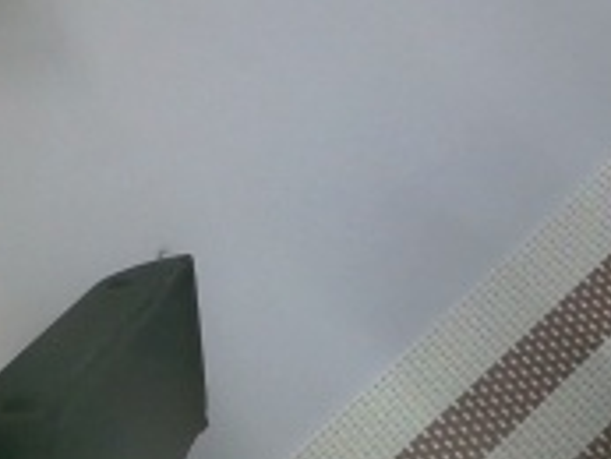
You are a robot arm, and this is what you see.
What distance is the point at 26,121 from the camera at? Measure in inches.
8.0
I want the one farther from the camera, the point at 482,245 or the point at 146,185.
point at 146,185
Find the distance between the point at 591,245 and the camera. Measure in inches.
5.8
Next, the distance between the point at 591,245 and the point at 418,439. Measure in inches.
2.0
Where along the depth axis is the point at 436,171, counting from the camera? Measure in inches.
6.5
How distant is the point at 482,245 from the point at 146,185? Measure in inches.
3.1
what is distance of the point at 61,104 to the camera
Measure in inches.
8.0
